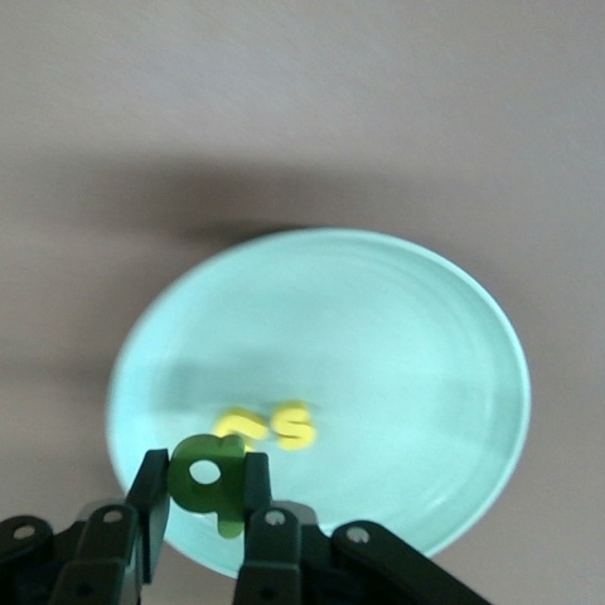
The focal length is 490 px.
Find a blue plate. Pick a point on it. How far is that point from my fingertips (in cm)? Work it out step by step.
Where the fingertips would meet: pixel (209, 482), depth ≈ 16.4 cm
Blue plate: pixel (357, 324), depth ≈ 23.6 cm
Ahead = object depth - fingertip depth = 23.6 - 16.4 = 7.2 cm
Right of the fingertips ≈ 6.7 cm
Down from the fingertips ≈ -5.0 cm
Straight-line distance = sqrt(ahead^2 + right^2 + down^2) = sqrt(7.2^2 + 6.7^2 + (-5.0)^2) = 11.0 cm
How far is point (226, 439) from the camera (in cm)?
15.0
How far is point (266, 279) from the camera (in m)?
0.225
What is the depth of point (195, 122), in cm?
20.7
